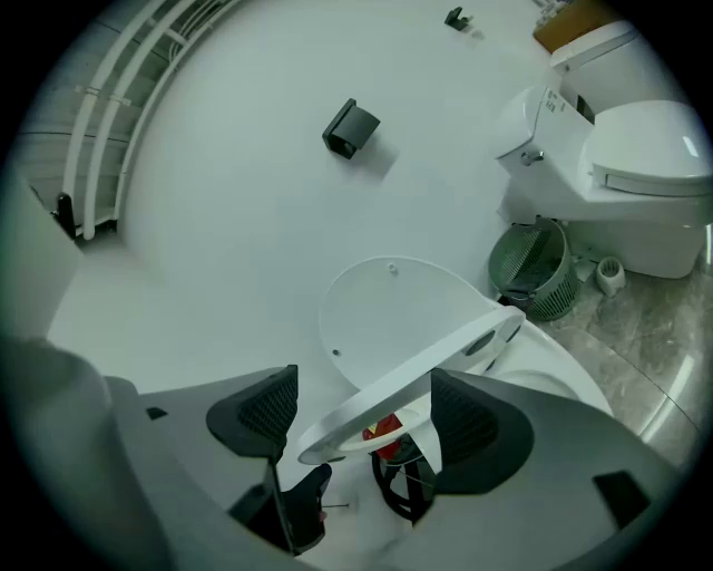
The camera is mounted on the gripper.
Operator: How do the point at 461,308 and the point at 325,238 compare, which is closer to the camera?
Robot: That's the point at 461,308.
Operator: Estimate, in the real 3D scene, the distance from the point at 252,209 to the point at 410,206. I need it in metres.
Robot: Approximately 0.649 m.
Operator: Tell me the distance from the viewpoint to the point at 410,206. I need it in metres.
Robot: 0.603 m.
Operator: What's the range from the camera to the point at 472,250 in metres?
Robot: Roughly 0.649 m from the viewpoint.
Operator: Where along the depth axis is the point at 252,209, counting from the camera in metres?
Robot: 0.601 m from the camera.
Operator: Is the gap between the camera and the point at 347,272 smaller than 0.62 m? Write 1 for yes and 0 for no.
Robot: 1
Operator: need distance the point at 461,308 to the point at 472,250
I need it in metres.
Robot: About 0.468 m, straight-line.
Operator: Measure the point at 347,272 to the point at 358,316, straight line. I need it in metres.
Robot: Straight line: 0.105 m.
